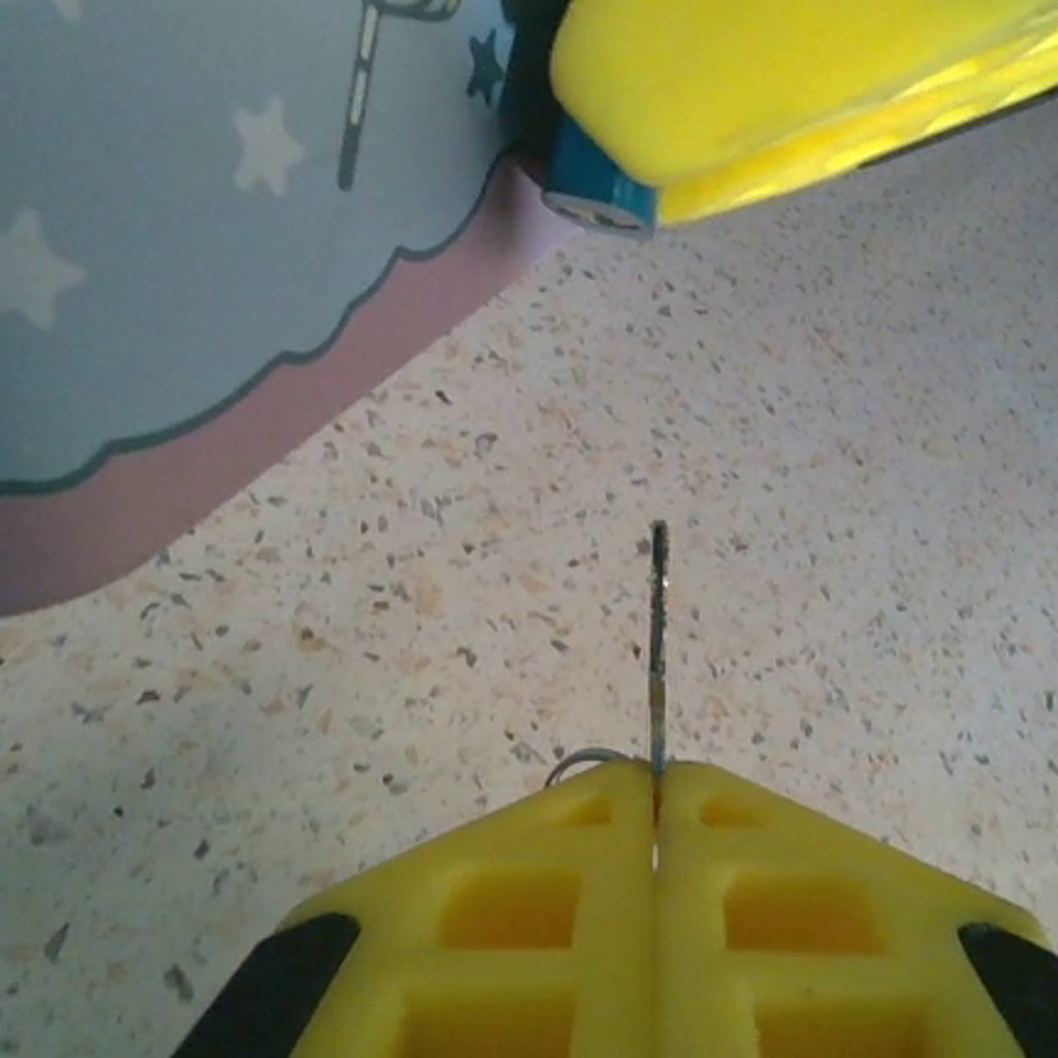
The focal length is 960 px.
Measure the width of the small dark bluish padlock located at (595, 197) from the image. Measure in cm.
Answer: Close to 1.1 cm.
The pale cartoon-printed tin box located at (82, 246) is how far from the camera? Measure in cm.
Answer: Close to 6.2 cm.
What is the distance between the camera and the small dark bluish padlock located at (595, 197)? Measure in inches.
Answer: Looks like 3.4 in.
